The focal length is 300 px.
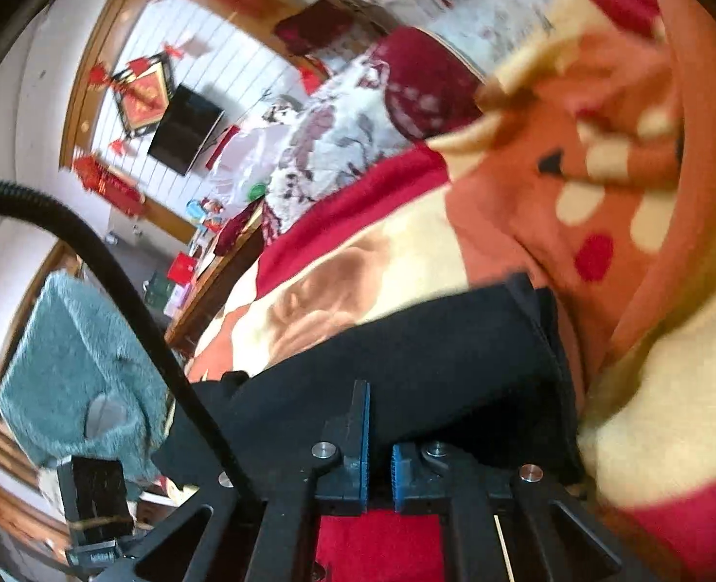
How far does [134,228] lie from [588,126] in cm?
358.0

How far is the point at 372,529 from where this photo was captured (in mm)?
133

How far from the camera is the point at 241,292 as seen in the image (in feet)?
1.53

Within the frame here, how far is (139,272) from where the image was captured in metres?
2.46

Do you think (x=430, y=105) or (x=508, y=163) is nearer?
(x=508, y=163)

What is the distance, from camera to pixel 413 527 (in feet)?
0.40

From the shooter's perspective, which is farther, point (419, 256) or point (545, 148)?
point (419, 256)

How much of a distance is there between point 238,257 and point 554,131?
0.96 m

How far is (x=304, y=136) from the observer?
50.4 cm

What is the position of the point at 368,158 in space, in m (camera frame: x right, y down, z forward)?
(0.015, -0.200, 0.421)

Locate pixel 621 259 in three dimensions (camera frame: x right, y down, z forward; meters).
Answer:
(0.124, -0.018, 0.101)

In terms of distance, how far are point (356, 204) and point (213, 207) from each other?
95.47 inches

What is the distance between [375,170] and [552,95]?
23.2 cm

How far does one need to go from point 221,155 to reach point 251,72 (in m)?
1.26

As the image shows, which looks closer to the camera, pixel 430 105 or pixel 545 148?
pixel 545 148

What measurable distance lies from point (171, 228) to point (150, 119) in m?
1.21

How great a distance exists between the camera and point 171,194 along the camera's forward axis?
7.497 feet

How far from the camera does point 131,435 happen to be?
456 millimetres

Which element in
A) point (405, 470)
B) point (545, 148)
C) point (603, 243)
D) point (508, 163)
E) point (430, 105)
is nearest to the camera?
point (405, 470)

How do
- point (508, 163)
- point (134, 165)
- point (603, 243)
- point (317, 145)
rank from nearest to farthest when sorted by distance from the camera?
point (603, 243)
point (508, 163)
point (317, 145)
point (134, 165)

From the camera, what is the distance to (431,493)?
0.200 feet

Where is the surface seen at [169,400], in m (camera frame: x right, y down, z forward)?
(-0.432, 0.238, 0.550)

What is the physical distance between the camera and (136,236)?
2.59 meters
